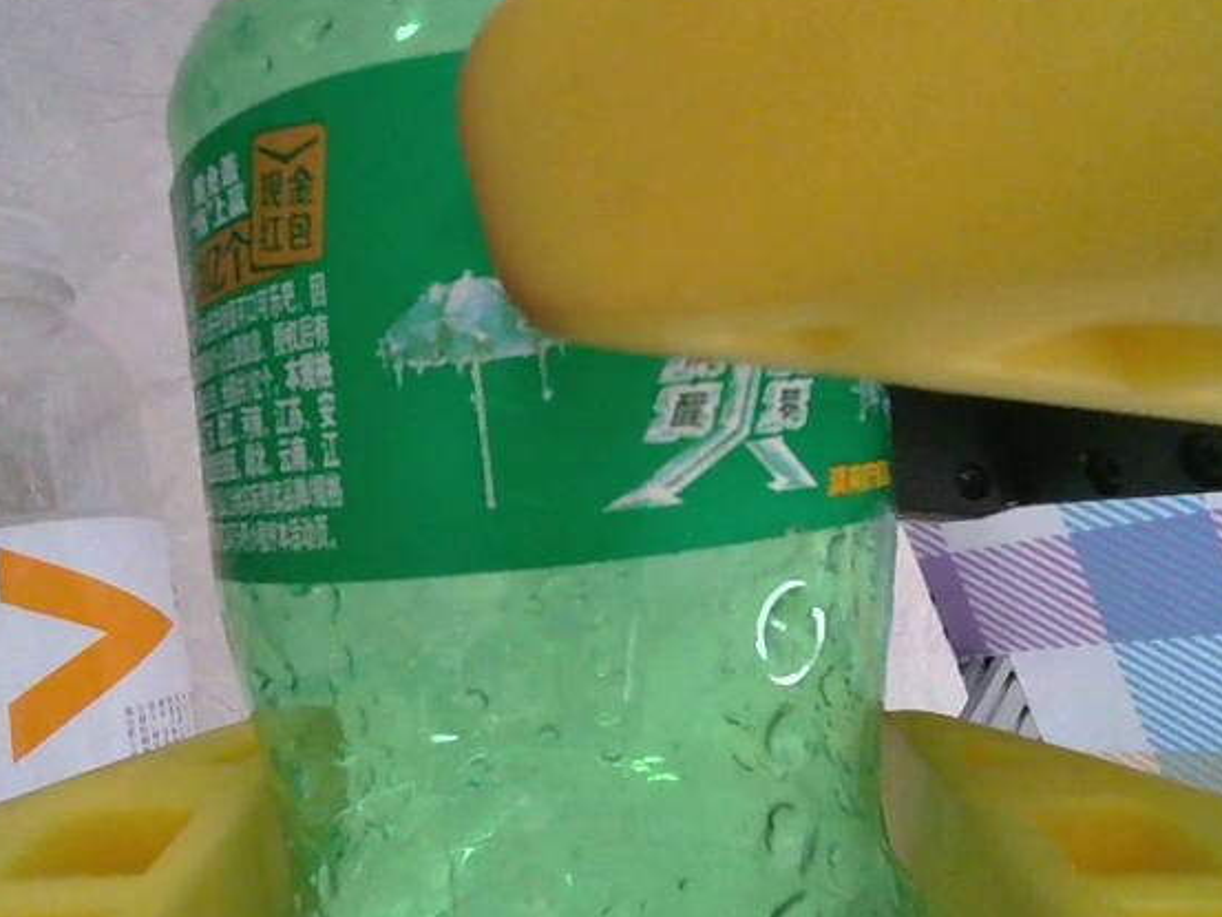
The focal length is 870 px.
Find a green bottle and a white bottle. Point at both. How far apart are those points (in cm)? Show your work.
Green bottle: pixel (560, 593), depth ≈ 6.5 cm
White bottle: pixel (45, 648), depth ≈ 18.6 cm
Offset in the image plane ≈ 12.2 cm
Depth offset = 18.6 - 6.5 = 12.1 cm
Distance = sqrt(offset in the image plane^2 + depth offset^2) = sqrt(12.2^2 + 12.1^2) = 17.2 cm
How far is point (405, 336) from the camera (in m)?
0.065
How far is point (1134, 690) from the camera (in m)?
0.625
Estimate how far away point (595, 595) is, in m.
0.066
